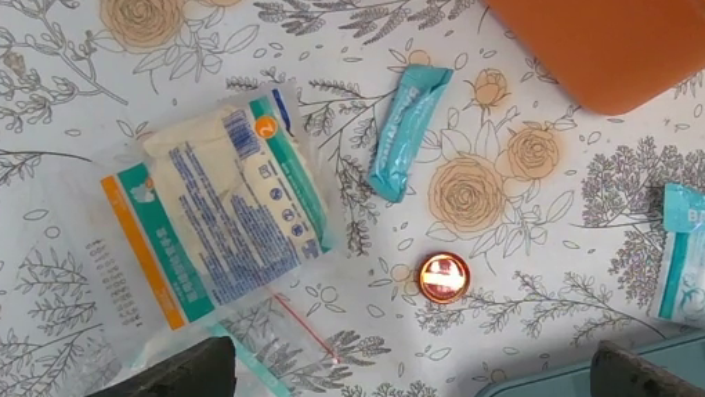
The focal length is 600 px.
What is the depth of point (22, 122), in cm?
28.1
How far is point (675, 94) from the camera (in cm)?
31.2
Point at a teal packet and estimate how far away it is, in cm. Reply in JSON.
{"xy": [423, 78], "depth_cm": 29.4}
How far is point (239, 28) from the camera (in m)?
0.29
